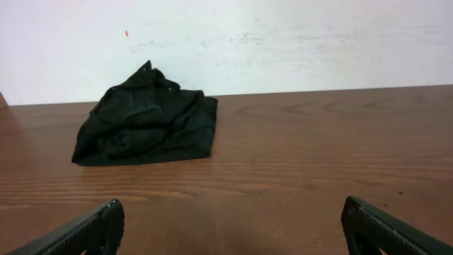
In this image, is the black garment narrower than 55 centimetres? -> yes
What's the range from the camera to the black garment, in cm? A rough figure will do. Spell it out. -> thirty-eight centimetres
